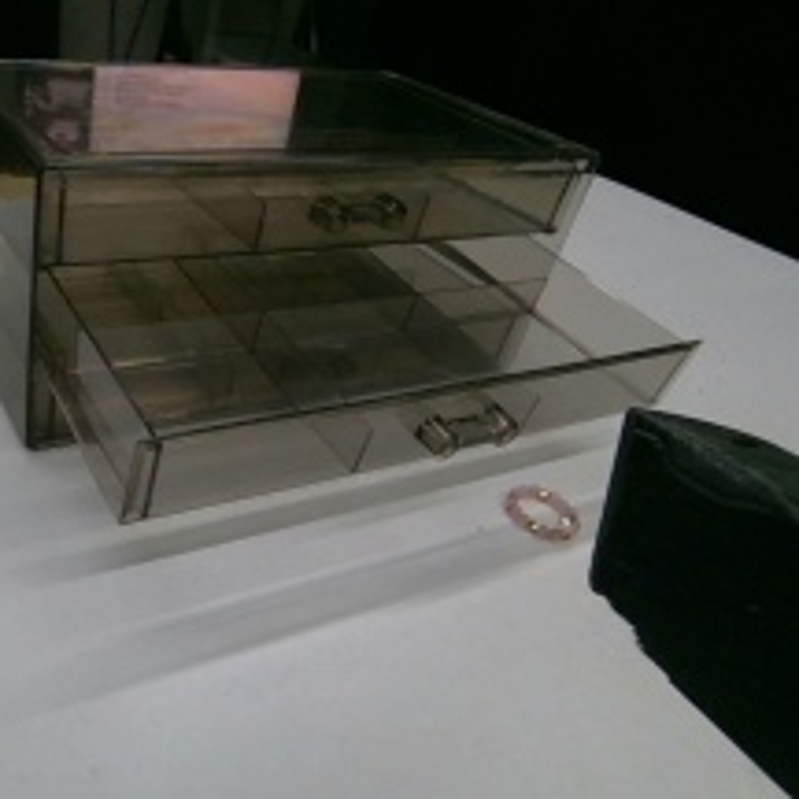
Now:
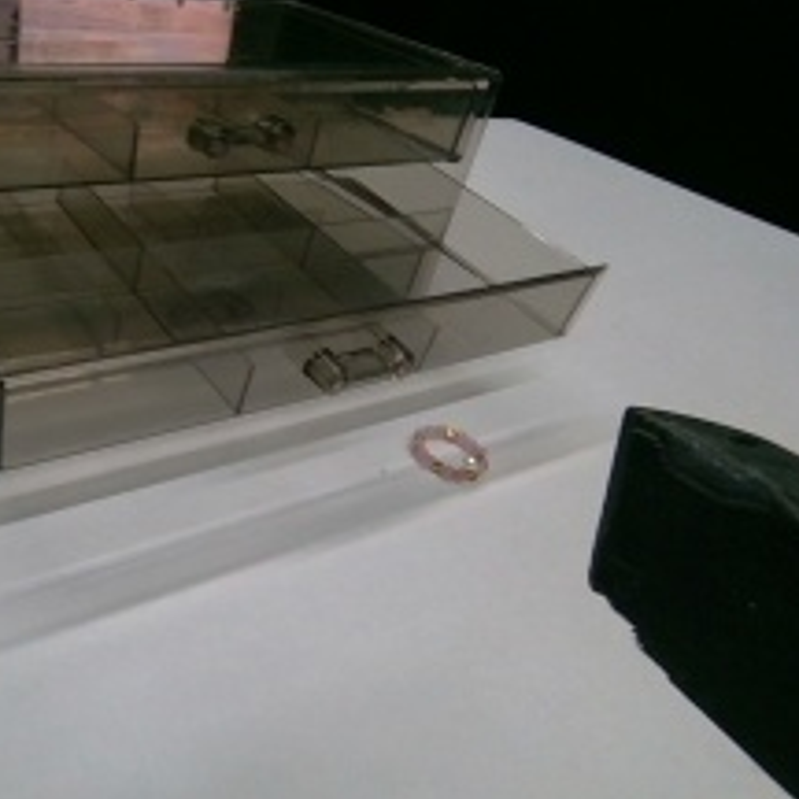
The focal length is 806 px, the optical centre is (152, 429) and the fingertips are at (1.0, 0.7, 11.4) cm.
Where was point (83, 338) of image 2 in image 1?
[197, 390]
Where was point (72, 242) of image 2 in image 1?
[199, 307]
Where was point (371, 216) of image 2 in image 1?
[471, 284]
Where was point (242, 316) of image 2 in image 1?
[345, 374]
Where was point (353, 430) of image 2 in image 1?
[451, 487]
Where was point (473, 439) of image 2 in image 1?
[565, 500]
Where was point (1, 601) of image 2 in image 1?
[137, 635]
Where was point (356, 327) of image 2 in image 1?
[465, 396]
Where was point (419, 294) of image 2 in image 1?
[516, 362]
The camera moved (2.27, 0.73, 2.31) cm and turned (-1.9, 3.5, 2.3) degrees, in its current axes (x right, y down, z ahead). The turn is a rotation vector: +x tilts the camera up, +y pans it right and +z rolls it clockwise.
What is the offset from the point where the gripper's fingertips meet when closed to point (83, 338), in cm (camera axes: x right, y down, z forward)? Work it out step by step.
Match in image 1: (197, 390)
Lens distortion: small
Corrected for the turn = (197, 390) rotated by (1.9, -3.5, -2.3) degrees = (146, 362)
Parallax in x = 146 - 83 = 63 px
Pixels from centre = 146 - 152 = -6 px
Depth = (focal length * move right - pixels from centre * move ahead) / parallax = (806 * 2.27 - (-6) * 2.31) / 63 = (1829.62 - (-13.86)) / 63 = 1843.48 / 63 = 29.3 cm
Right of the camera = (x - centre x) * depth / focal length = (83 - 152) * 29.3 / 806 = -2.5 cm
Down from the camera = (y - centre y) * depth / focal length = (338 - 429) * 29.3 / 806 = -3.3 cm
Offset = (right, down, depth) - fingertips = (-2.5, -3.3, 29.3) - (1.0, 0.7, 11.4) = (-3.5, -4.0, 17.9) cm
Between the fingers? no
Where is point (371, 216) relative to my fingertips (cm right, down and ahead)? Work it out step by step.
Match in image 1: (471, 284)
Lens distortion: small
Corrected for the turn = (471, 284) rotated by (1.9, -3.5, -2.3) degrees = (411, 248)
Parallax in x = 411 - 371 = 40 px
Pixels from centre = 411 - 152 = 259 px
Depth = (focal length * move right - pixels from centre * move ahead) / parallax = (806 * 2.27 - 259 * 2.31) / 40 = (1829.62 - 598.29) / 40 = 1231.33 / 40 = 30.8 cm
Right of the camera = (x - centre x) * depth / focal length = (371 - 152) * 30.8 / 806 = 8.4 cm
Down from the camera = (y - centre y) * depth / focal length = (216 - 429) * 30.8 / 806 = -8.1 cm
Offset = (right, down, depth) - fingertips = (8.4, -8.1, 30.8) - (1.0, 0.7, 11.4) = (7.4, -8.8, 19.4) cm
Between the fingers? no
